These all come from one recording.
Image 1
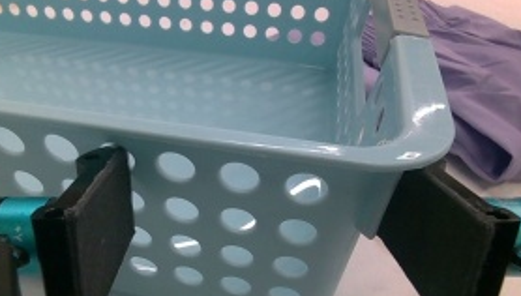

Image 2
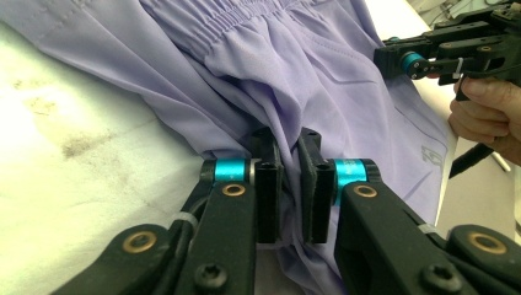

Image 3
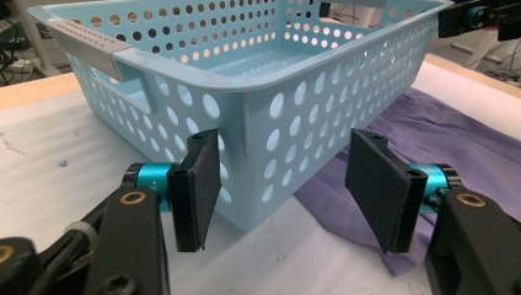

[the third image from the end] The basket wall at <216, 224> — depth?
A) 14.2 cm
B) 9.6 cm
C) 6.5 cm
B
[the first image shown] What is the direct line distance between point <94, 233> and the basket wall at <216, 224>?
3.3 cm.
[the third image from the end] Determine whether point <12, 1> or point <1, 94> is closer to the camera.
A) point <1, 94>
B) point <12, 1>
A
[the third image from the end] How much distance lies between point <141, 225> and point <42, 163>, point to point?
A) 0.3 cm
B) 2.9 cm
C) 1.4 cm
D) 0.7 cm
B
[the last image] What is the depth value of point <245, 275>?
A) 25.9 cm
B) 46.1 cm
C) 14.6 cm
C
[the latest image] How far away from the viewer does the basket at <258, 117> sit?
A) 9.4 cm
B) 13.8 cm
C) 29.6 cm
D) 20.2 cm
A
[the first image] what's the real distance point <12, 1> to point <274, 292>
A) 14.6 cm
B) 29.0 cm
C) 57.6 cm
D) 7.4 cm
B
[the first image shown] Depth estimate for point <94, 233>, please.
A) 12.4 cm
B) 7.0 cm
B
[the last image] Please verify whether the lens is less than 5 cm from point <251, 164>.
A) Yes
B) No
B
